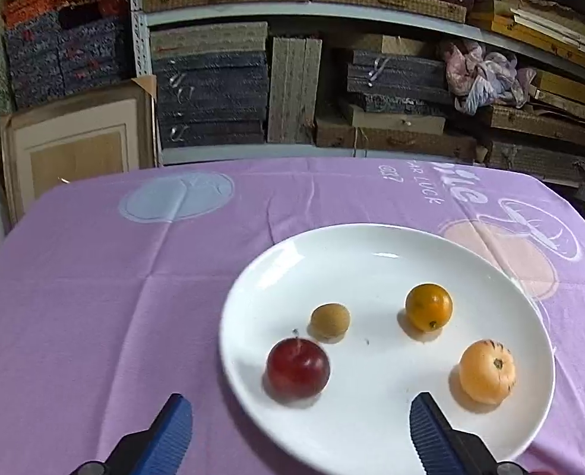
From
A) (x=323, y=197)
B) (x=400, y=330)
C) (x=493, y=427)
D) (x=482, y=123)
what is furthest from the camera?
(x=482, y=123)

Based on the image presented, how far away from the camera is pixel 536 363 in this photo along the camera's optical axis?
0.221m

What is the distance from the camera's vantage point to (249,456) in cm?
19.9

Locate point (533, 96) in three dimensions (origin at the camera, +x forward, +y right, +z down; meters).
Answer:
(1.080, 0.874, -0.572)

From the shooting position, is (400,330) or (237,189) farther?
(237,189)

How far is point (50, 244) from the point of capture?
16.02 inches

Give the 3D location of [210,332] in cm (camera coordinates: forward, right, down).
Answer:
(28.8, -6.8, 7.7)

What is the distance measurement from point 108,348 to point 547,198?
0.707 m

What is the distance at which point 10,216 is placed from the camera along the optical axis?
1.146m

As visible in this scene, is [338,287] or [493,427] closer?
[493,427]

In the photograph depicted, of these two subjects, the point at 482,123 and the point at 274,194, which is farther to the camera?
the point at 482,123

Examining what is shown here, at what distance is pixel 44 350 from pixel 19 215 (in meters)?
1.240

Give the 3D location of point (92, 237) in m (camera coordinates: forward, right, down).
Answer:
(0.414, -0.251, -0.009)

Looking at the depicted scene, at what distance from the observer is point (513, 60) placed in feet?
3.667

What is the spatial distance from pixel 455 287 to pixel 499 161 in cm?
116.6

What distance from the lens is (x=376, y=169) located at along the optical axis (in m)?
0.577

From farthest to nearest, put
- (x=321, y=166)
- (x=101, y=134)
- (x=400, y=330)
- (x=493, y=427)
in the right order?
(x=101, y=134), (x=321, y=166), (x=400, y=330), (x=493, y=427)

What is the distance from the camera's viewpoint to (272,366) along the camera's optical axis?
217 mm

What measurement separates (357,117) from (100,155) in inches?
35.27

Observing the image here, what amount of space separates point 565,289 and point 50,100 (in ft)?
5.186

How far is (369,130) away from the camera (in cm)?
125.4

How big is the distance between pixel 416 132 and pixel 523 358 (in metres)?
1.163

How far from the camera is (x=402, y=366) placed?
0.251 metres
